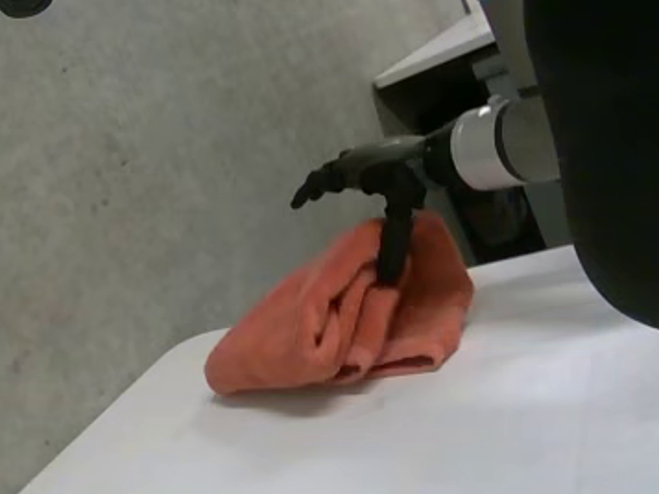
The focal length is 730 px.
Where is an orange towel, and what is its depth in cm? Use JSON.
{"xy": [333, 327], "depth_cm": 57.2}
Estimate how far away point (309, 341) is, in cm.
57.4
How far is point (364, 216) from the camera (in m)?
1.536
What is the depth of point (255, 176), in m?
1.237
